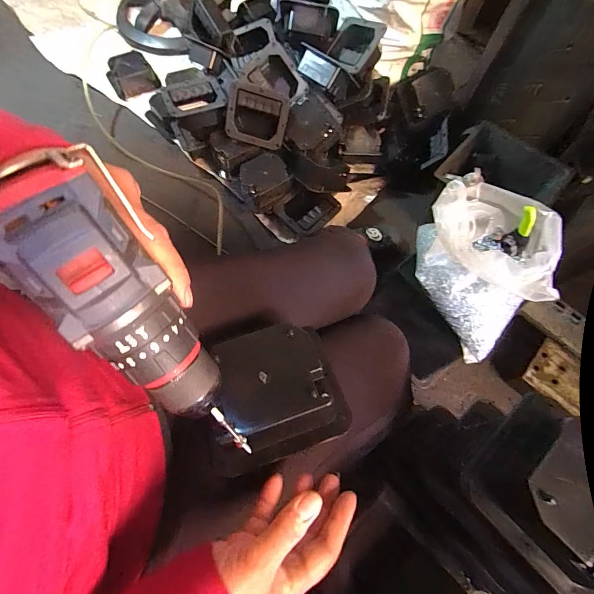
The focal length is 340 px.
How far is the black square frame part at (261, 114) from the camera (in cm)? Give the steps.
Edge pixels: (227, 107), (287, 122)
Actual span ≈ 15.9 cm
Span in the image = √((287 - 227)² + (122 - 107)²) = 62 px
Distance from the camera = focal length × actual span / span in the image = 340 × 15.9 / 62 = 87.2 cm
